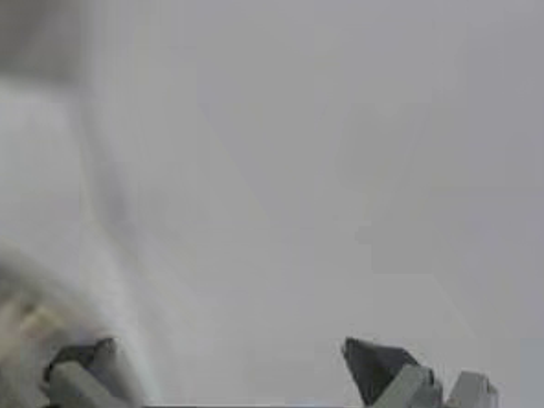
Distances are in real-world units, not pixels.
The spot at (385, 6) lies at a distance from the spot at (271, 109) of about 15.0 cm.
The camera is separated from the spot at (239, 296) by 60.4 cm.
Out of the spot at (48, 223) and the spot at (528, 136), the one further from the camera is the spot at (48, 223).
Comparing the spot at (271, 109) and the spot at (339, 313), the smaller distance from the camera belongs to the spot at (339, 313).
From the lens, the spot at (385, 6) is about 45.9 cm away.
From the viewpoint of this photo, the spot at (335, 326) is 49.1 cm away.
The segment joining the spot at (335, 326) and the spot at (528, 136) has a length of 20.7 cm.
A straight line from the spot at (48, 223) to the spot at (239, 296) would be 21.0 cm long.
